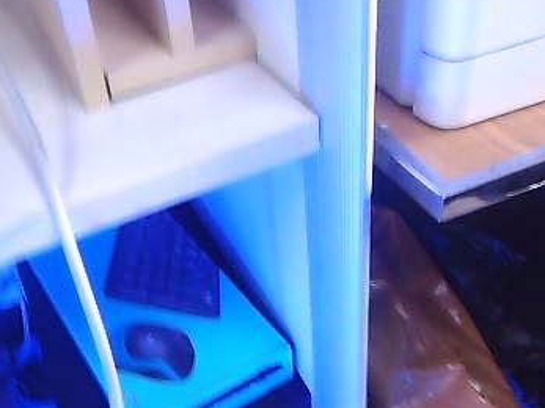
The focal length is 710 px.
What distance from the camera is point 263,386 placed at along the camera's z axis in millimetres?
633

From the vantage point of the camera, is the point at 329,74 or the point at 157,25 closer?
the point at 329,74

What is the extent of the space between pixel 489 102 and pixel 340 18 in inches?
5.72

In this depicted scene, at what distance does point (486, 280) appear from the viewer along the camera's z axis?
0.981 metres

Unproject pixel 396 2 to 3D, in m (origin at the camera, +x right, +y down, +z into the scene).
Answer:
(0.079, -0.130, 0.472)

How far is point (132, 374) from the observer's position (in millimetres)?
610

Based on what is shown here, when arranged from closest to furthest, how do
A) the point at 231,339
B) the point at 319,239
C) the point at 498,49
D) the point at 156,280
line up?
the point at 498,49 < the point at 319,239 < the point at 231,339 < the point at 156,280

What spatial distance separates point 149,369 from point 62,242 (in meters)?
0.275

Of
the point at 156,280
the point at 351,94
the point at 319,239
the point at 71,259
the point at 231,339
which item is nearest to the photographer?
the point at 71,259

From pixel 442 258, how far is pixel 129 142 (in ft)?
2.227

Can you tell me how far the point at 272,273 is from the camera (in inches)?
24.52

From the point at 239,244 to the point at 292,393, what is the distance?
145mm

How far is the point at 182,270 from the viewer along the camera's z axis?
0.708m

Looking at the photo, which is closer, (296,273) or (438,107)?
(438,107)

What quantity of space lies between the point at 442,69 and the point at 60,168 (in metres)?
0.243

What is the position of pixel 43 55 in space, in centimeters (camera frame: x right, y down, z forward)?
(-16.8, -10.9, 51.3)

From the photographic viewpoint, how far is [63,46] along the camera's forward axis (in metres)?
0.449

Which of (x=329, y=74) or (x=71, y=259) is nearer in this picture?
(x=71, y=259)

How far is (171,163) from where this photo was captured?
0.400 m

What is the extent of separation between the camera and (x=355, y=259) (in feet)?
1.606

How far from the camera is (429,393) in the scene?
0.807 m

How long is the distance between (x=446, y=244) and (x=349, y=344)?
51.5 centimetres

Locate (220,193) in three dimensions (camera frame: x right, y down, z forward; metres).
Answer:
(-0.049, -0.010, 0.679)
